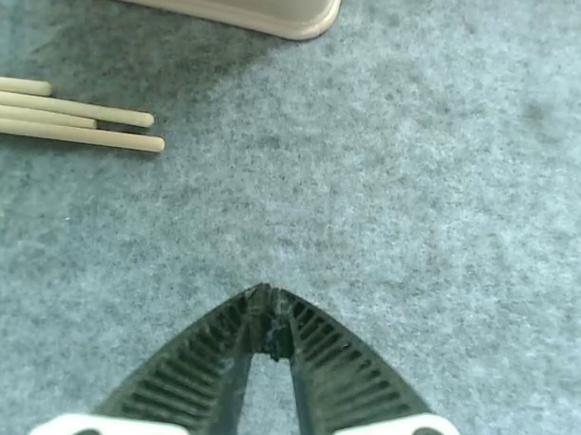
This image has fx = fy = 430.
| point (x=160, y=417) to point (x=407, y=12) dist (meters) | 0.188 |
| point (x=54, y=167) camera range (meters) | 0.166 |
| point (x=50, y=6) distance to camera (meters) | 0.189 |
| depth of point (x=490, y=41) (meters) | 0.188 |
